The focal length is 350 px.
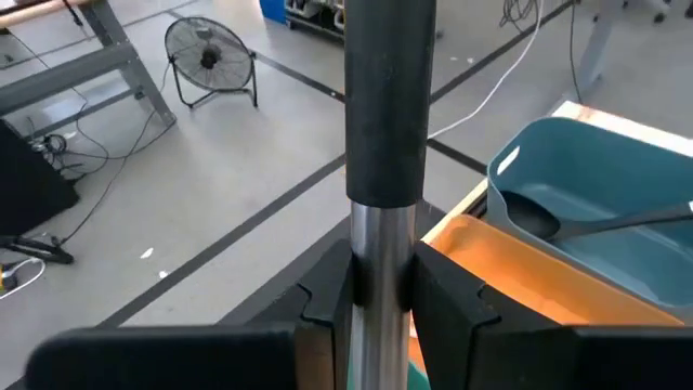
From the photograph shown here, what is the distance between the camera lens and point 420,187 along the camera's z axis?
0.090 metres

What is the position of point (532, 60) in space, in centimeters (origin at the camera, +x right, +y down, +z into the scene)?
(129.9, -98.0, 247.0)

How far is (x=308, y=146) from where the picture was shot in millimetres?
2058

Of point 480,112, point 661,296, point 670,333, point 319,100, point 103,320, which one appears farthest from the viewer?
point 319,100

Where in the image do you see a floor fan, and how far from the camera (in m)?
(211, 60), 2.289 m

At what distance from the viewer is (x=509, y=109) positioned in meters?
2.126

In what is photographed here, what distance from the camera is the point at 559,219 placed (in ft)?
1.572

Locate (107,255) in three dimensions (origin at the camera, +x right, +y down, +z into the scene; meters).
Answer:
(-1.157, 0.273, 1.662)

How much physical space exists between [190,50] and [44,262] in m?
1.446

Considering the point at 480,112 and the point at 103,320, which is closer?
the point at 103,320

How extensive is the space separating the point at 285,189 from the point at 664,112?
7.083ft

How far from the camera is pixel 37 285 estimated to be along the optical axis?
62.39 inches

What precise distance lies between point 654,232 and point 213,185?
184.6 cm

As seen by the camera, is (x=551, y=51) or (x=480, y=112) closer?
(x=480, y=112)

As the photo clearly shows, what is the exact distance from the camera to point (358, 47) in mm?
77

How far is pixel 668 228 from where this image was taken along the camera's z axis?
454mm

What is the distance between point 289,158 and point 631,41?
2548 mm

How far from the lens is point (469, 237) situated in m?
0.471
